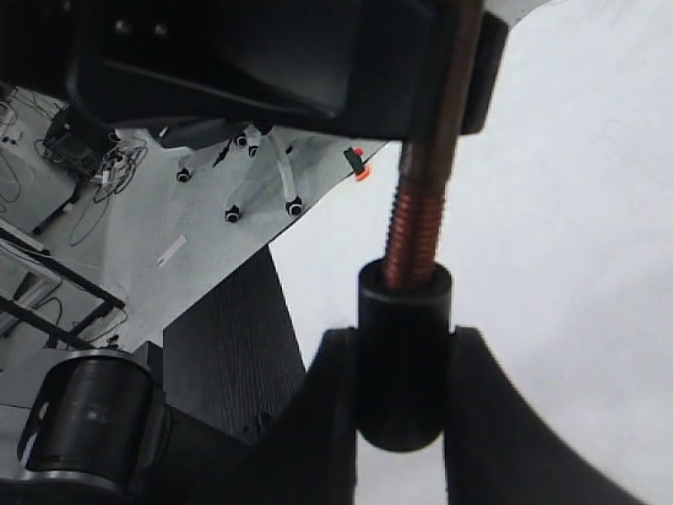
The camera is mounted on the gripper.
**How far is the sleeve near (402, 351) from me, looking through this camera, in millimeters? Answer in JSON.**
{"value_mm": 103}

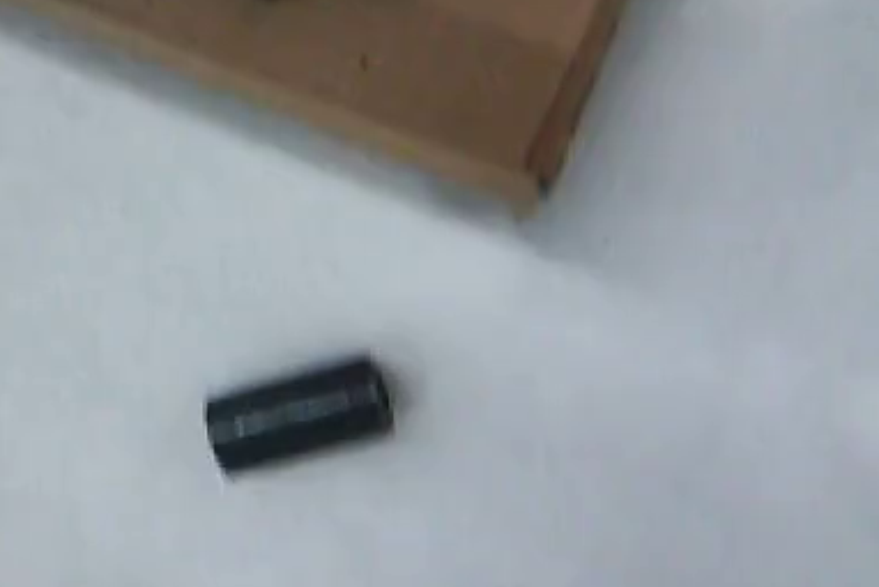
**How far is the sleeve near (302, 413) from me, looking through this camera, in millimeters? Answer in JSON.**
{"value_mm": 224}

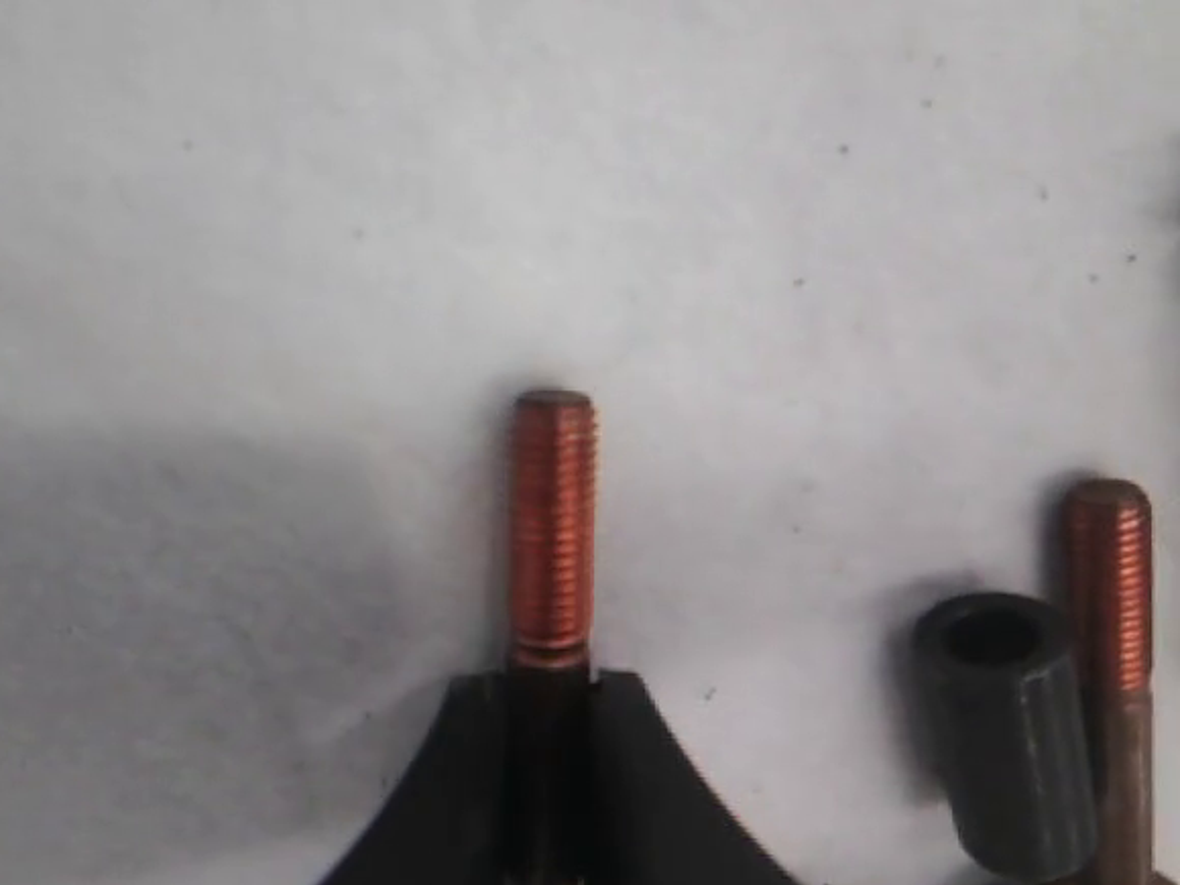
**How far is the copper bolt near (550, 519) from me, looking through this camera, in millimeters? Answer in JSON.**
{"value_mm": 107}

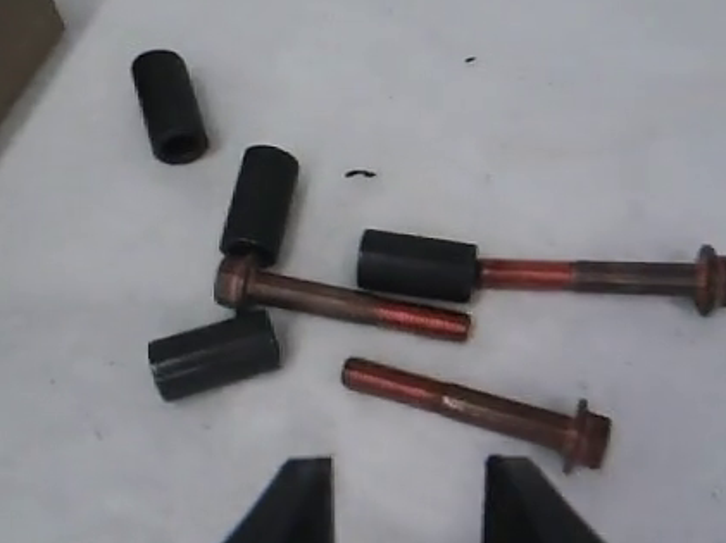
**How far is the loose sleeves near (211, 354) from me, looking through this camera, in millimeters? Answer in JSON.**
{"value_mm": 230}

